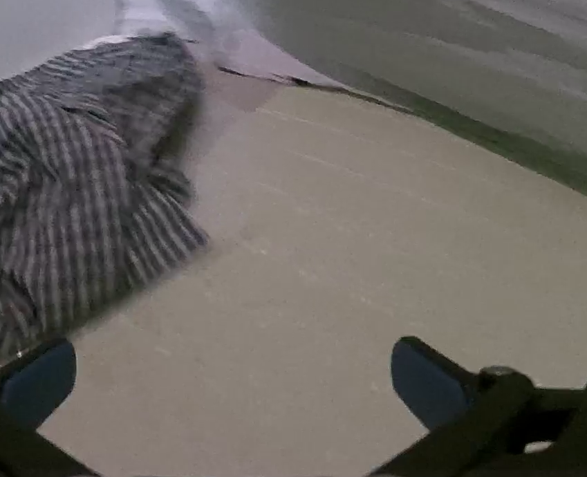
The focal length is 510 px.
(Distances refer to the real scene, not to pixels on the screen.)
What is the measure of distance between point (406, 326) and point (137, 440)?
173mm

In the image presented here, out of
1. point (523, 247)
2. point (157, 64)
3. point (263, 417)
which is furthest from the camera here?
point (157, 64)

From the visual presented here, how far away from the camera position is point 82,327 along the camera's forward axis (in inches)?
12.34

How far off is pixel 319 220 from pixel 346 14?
0.18 meters

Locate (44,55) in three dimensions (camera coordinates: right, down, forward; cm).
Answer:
(-30.1, -22.4, 55.0)

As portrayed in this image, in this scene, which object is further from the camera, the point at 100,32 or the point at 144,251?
the point at 100,32

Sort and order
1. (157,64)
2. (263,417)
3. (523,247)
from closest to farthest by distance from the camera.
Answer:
(263,417)
(523,247)
(157,64)

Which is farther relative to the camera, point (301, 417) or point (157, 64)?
point (157, 64)

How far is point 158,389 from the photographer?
0.28 meters

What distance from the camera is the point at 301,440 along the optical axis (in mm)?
265

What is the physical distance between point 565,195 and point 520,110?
0.08 meters

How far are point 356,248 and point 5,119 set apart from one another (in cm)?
28.7

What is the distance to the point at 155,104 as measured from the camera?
42.7 centimetres

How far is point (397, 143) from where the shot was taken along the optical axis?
42.5 centimetres

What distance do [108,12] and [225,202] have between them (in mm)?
391

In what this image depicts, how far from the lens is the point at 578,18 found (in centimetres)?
28.2

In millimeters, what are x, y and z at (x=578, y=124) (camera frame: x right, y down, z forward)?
(211, -80, 332)

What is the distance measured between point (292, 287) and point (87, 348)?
0.451 feet

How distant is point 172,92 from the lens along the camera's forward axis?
44.2 centimetres

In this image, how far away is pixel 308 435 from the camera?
10.50 inches

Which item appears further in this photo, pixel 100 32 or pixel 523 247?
pixel 100 32

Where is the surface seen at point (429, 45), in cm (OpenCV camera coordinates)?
(11.0, -15.0, 38.0)

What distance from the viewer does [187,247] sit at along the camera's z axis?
35.6 cm
